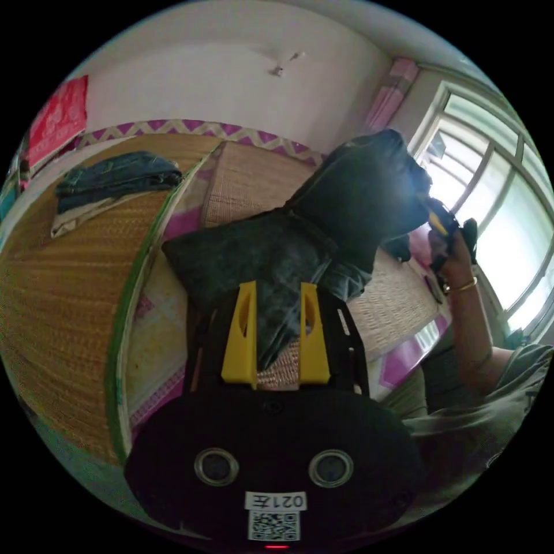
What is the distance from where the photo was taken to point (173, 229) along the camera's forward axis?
0.933ft

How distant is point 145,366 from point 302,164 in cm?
170.8

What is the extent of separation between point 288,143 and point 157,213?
1763 mm

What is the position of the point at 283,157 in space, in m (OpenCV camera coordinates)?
(0.027, -1.145, 1.239)

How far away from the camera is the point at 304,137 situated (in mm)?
1332

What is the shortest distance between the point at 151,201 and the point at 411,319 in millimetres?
766

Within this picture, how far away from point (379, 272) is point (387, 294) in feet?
0.307

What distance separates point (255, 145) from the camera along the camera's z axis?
1.311 metres

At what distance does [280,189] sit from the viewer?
606 mm

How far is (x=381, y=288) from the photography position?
41.8cm

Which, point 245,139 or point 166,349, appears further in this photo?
point 245,139

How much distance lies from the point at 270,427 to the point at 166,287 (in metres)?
0.248

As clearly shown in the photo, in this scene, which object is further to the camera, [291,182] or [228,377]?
[291,182]

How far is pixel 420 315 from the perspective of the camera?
431 mm

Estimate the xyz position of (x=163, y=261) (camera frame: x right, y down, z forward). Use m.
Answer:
(-0.202, -0.036, 0.237)

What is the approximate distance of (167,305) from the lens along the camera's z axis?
200 millimetres

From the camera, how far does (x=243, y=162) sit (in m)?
0.725

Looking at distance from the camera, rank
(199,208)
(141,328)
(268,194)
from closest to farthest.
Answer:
(141,328)
(199,208)
(268,194)

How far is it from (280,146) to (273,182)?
1.257 metres

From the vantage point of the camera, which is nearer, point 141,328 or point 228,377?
point 228,377

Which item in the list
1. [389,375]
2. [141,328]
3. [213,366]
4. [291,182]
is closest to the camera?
[213,366]

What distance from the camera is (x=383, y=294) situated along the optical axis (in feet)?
1.334

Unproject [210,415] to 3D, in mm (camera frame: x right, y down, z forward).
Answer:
(-24, 45, 41)
